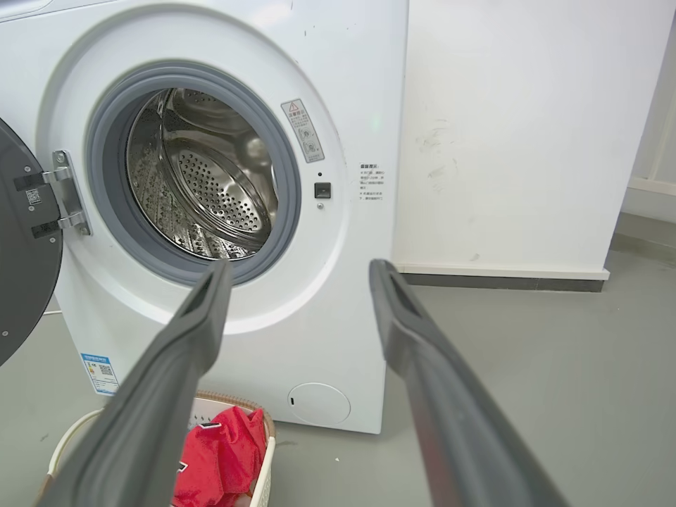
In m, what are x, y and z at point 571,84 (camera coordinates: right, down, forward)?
(0.562, -0.409, 0.892)

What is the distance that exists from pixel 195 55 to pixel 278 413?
60.7 centimetres

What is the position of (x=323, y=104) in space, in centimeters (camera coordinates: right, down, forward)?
(-1.8, -17.9, 41.6)

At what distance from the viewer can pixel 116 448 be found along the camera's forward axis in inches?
2.19

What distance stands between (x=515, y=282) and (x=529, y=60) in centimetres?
62.1

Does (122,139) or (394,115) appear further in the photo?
(122,139)

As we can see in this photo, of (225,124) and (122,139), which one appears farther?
(225,124)

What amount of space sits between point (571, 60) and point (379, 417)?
0.921 m

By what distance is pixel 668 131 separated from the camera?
1.282 metres

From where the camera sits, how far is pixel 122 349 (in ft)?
2.057

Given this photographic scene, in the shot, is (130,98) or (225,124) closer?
(130,98)

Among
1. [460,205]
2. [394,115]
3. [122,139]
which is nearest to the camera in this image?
[394,115]

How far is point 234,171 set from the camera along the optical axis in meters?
0.854

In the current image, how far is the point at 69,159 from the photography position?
49.0 centimetres

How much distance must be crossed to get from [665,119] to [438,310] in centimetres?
107.1

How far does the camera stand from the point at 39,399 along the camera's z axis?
0.719 metres

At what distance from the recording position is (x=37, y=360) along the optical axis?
833 millimetres

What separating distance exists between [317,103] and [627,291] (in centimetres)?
117.3

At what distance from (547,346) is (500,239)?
0.326m

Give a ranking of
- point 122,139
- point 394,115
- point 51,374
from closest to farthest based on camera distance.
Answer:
point 394,115 < point 122,139 < point 51,374

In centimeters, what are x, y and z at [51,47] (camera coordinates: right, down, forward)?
(-38.1, -27.6, 40.7)

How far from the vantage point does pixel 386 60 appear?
385mm

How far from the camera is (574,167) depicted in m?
0.978
